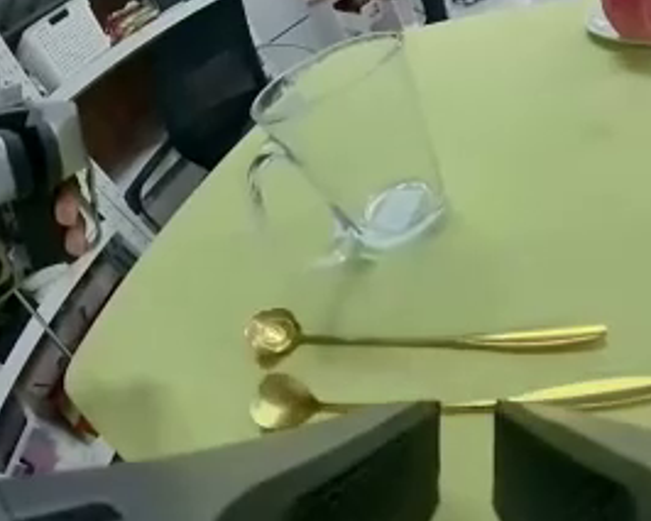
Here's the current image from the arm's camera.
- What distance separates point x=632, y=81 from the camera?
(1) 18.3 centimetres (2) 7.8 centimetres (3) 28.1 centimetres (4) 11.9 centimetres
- (1) 18.3 centimetres
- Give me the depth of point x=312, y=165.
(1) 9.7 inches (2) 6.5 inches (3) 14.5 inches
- (2) 6.5 inches
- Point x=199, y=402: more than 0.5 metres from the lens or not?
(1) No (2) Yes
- (1) No
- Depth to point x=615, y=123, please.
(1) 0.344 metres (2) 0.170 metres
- (2) 0.170 metres
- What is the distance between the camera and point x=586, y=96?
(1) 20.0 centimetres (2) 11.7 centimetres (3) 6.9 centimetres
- (1) 20.0 centimetres
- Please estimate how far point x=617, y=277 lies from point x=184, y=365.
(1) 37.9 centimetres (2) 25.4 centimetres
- (2) 25.4 centimetres
